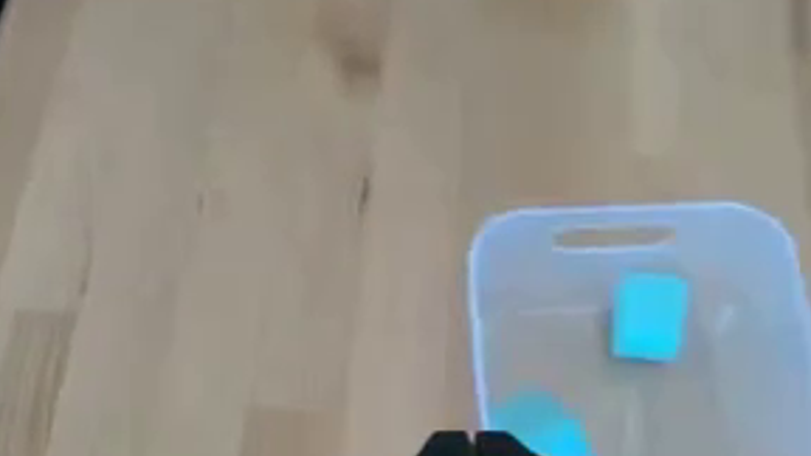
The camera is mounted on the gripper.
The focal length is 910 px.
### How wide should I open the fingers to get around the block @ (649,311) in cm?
3.5 centimeters.

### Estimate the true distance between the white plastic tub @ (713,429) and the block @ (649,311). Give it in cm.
6.6 centimeters.

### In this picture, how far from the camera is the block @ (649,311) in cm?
43.6 centimeters.

